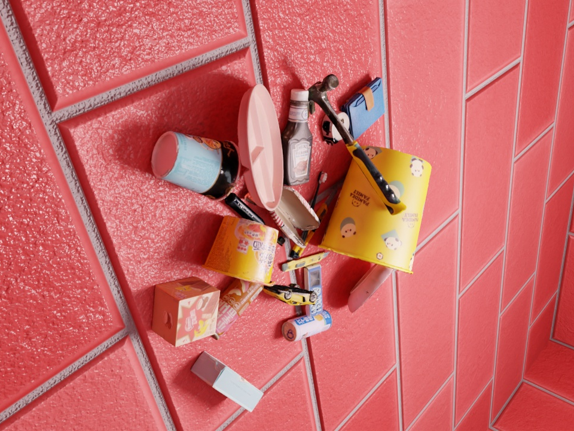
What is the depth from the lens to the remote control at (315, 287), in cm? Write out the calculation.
Edge pixels: (312, 265), (314, 315)
Real size across the line of sight ≈ 12.4 cm
Size in the image = √((314 − 312)² + (315 − 265)²) = 50 px
Focal length ≈ 550 px
Depth = focal length × real size ÷ size in the image = 550 × 12.4 ÷ 50 = 136.4 cm
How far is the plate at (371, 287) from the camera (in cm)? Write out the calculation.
Edge pixels: (388, 267), (349, 309)
Real size across the line of sight ≈ 15.2 cm
Size in the image = √((388 − 349)² + (309 − 267)²) = 57 px
Depth = focal length × real size ÷ size in the image = 550 × 15.2 ÷ 57 = 146.7 cm
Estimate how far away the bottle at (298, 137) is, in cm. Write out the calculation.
Edge pixels: (297, 89), (297, 185)
Real size across the line of sight ≈ 19.9 cm
Size in the image = 185 − 89 = 96 px
Depth = focal length × real size ÷ size in the image = 550 × 19.9 ÷ 96 = 114.0 cm
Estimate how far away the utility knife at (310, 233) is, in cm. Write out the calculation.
Edge pixels: (331, 186), (294, 259)
Real size across the line of sight ≈ 19.3 cm
Size in the image = √((331 − 294)² + (259 − 186)²) = 82 px
Depth = focal length × real size ÷ size in the image = 550 × 19.3 ÷ 82 = 129.5 cm
